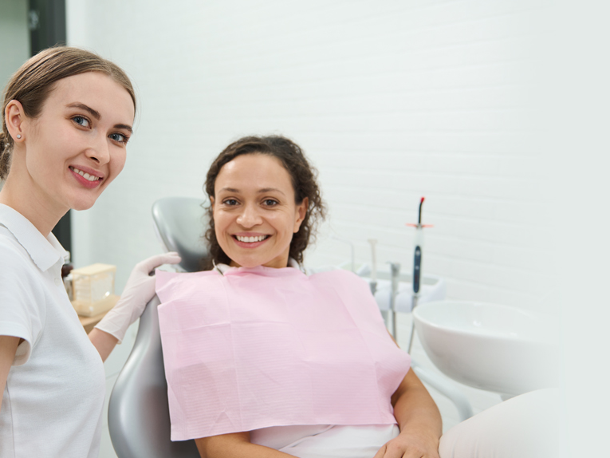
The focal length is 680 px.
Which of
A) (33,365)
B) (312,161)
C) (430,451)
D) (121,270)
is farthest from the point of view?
(121,270)

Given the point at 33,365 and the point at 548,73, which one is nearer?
the point at 33,365

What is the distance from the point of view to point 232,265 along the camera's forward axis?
1.63m

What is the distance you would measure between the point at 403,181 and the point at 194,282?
1390mm

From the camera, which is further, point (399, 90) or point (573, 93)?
point (399, 90)

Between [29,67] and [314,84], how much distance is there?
199 cm

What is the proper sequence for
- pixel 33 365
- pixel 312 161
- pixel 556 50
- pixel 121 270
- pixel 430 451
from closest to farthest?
pixel 33 365 < pixel 430 451 < pixel 556 50 < pixel 312 161 < pixel 121 270

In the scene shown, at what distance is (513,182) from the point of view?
8.07 feet

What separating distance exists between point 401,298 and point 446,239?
21.0 inches

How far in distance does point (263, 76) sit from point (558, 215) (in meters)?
1.35

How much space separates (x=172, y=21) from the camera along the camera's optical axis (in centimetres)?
335

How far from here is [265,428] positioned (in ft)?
4.37

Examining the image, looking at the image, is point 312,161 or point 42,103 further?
point 312,161

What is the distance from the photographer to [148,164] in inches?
140

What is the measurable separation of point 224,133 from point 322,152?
1.82 ft

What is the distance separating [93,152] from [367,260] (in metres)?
2.02

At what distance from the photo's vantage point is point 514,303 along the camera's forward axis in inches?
99.7

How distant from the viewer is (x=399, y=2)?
2606 millimetres

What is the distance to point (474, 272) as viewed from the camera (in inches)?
102

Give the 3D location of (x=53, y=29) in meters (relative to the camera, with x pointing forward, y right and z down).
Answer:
(3.46, -1.33, -1.06)

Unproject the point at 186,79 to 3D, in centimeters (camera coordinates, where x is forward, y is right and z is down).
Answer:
(332, -58, -74)

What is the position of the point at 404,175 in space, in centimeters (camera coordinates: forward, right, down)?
(269, 37, -21)

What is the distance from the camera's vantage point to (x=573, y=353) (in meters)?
1.32
